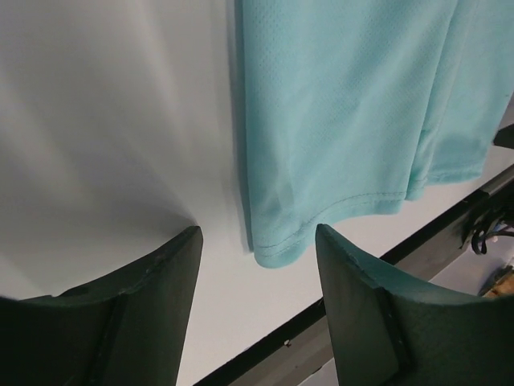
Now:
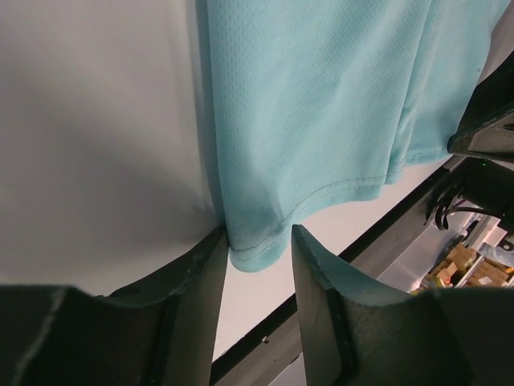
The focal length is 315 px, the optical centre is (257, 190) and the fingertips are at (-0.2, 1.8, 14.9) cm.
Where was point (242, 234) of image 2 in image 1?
[265, 232]
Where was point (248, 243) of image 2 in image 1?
[270, 241]
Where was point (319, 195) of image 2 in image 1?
[340, 206]
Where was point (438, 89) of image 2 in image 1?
[464, 112]
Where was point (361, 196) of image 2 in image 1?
[382, 210]
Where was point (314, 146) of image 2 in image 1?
[334, 160]
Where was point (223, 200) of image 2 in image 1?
[250, 202]
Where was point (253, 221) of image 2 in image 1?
[275, 221]
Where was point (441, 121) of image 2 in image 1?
[467, 143]
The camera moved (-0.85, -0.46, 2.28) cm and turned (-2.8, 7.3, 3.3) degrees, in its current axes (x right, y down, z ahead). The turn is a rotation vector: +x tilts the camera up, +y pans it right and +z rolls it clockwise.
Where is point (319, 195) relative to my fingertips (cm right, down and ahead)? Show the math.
Match in image 1: (340, 206)
Lens distortion: small
Without the rotation = (340, 206) rotated by (2.8, -7.3, -3.3) degrees = (299, 187)
Shift in x = 299 − 319 = -20 px
Pixels from centre = 299 − 257 = 42 px
Depth = (focal length × move right − pixels from centre × move ahead) ÷ shift = (315 × (-0.85) − 42 × 2.28) ÷ (-20) = (-267.75 − 95.76) ÷ (-20) = -363.51 ÷ (-20) = 18.2 cm
Right of the camera = (x − centre x) × depth ÷ focal length = (319 − 257) × 18.2 ÷ 315 = 3.6 cm
Down from the camera = (y − centre y) × depth ÷ focal length = (195 − 190) × 18.2 ÷ 315 = 0.3 cm
From the fingertips = (right, down, depth) − fingertips = (3.6, 0.3, 18.2) − (-0.2, 1.8, 14.9) = (3.8, -1.5, 3.3) cm
Would the fingertips close on that exact spot? no
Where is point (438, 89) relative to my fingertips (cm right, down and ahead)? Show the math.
Match in image 1: (464, 112)
Lens distortion: small
Without the rotation = (464, 112) rotated by (2.8, -7.3, -3.3) degrees = (408, 91)
Shift in x = 408 − 438 = -30 px
Pixels from centre = 408 − 257 = 151 px
Depth = (focal length × move right − pixels from centre × move ahead) ÷ shift = (315 × (-0.85) − 151 × 2.28) ÷ (-30) = (-267.75 − 344.28) ÷ (-30) = -612.03 ÷ (-30) = 20.4 cm
Right of the camera ≈ 11.9 cm
Down from the camera ≈ -6.5 cm
From the fingertips = (right, down, depth) − fingertips = (11.9, -6.5, 20.4) − (-0.2, 1.8, 14.9) = (12.1, -8.3, 5.5) cm
Would the fingertips close on that exact spot? no
